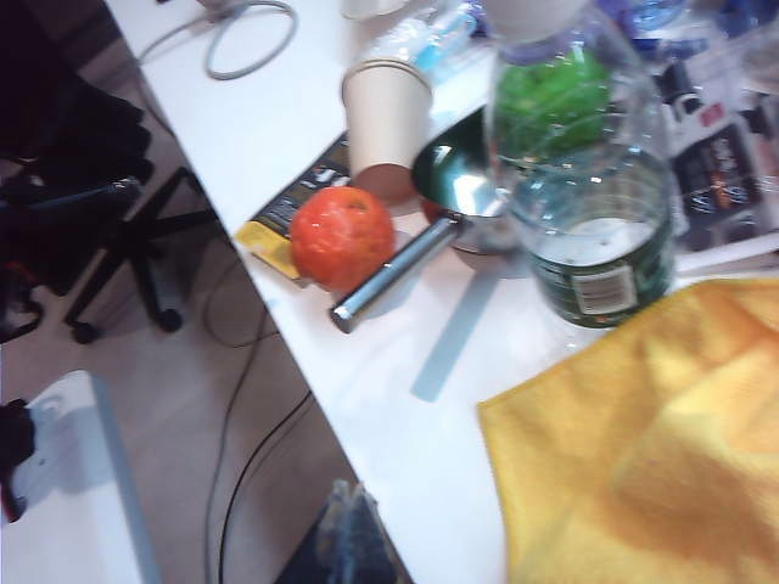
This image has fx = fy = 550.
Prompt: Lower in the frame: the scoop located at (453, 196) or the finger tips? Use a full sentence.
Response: In the frame, the finger tips appear lower than the scoop located at (453, 196).

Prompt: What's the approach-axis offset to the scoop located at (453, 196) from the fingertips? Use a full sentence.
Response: Only counting the approach direction, the scoop located at (453, 196) is forward of the fingertip plane by 12.1 in.

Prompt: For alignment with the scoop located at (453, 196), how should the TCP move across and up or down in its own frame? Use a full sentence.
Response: The alignment correction needed for the scoop located at (453, 196) in the tool frame is 1.7 in to the right and 2.6 in down.

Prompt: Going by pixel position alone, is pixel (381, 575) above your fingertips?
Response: No.

